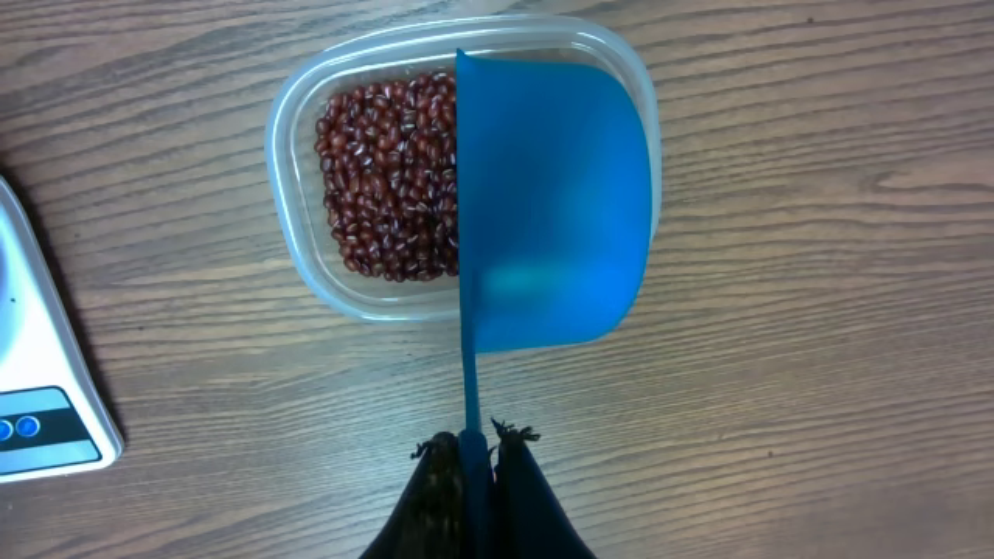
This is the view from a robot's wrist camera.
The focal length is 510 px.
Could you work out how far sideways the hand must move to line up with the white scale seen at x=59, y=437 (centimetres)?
Approximately 24.7 cm to the left.
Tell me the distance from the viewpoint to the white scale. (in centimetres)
I'd say 28.3 cm.
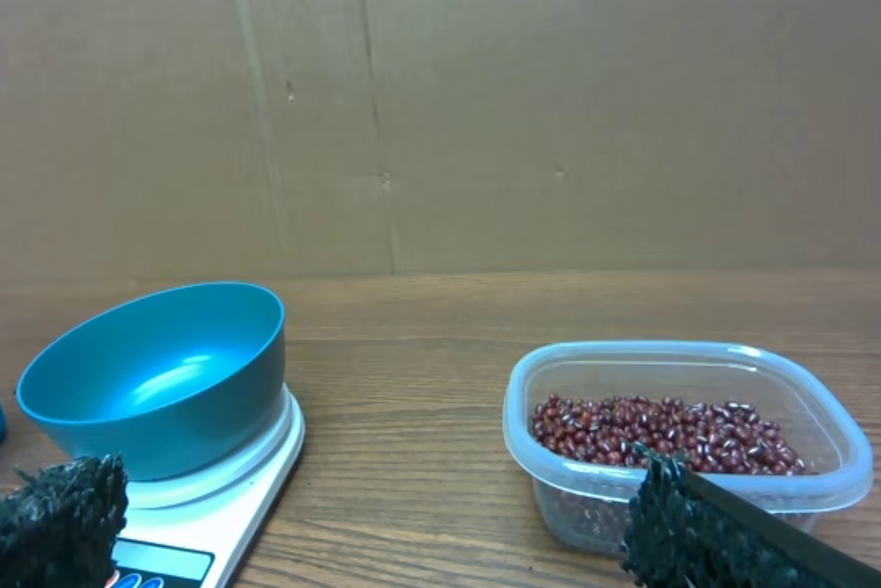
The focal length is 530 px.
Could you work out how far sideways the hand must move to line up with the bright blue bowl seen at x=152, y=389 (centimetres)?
Approximately 18.1 cm to the left.
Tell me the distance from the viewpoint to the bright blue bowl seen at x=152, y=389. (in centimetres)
I'd say 40.5 cm.
